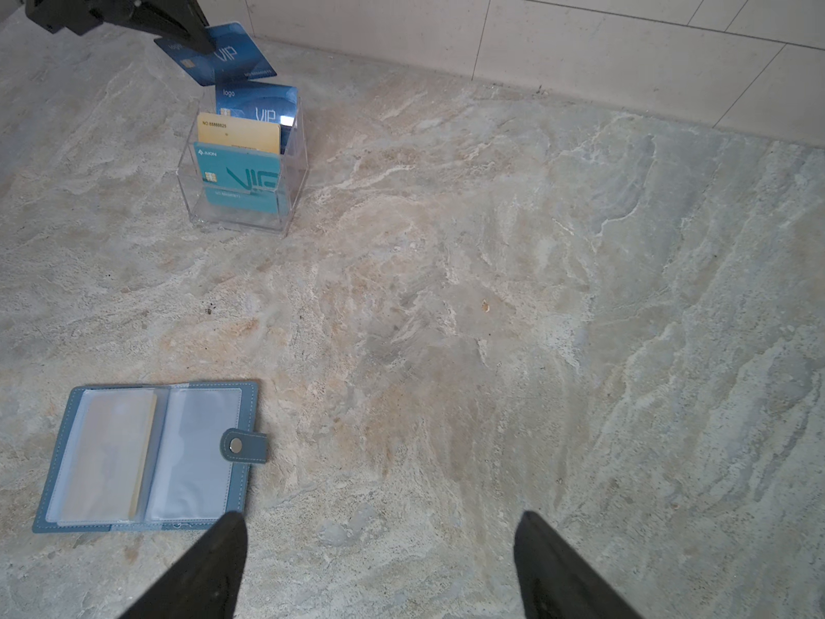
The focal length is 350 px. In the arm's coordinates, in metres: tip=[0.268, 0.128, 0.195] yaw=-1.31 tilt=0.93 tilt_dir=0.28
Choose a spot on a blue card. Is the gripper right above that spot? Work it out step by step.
Blue card: pixel (238, 63)
Where the gripper would land: (376, 525)
Gap right in the image ≈ -0.115 m
Gap up in the image ≈ 0.334 m
Image right, in the arm's axes = (cos(yaw), sin(yaw)) = (cos(-1.31), sin(-1.31)) = (0.258, -0.966)
Image up, in the arm's axes = (-sin(yaw), cos(yaw)) = (0.966, 0.258)
Move = gap right × image right + gap up × image up = -0.115 × (0.258, -0.966) + 0.334 × (0.966, 0.258) = (0.293, 0.197) m
Goal = tip + move = (0.268, 0.128) + (0.293, 0.197) = (0.561, 0.325) m
Distance to move = √(0.293² + 0.197²) = 0.353 m
Lined up (within 0.02 m)? 0.353 ≥ 0.02, so no
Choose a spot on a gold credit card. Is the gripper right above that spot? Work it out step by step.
Gold credit card: pixel (221, 130)
Where the gripper would land: (376, 525)
Gap right in the image ≈ -0.151 m
Gap up in the image ≈ 0.330 m
Image right, in the arm's axes = (cos(yaw), sin(yaw)) = (cos(-1.31), sin(-1.31)) = (0.258, -0.966)
Image up, in the arm's axes = (-sin(yaw), cos(yaw)) = (0.966, 0.258)
Move = gap right × image right + gap up × image up = -0.151 × (0.258, -0.966) + 0.330 × (0.966, 0.258) = (0.280, 0.231) m
Goal = tip + move = (0.268, 0.128) + (0.280, 0.231) = (0.548, 0.359) m
Distance to move = √(0.280² + 0.231²) = 0.363 m
Lined up (within 0.02 m)? 0.363 ≥ 0.02, so no
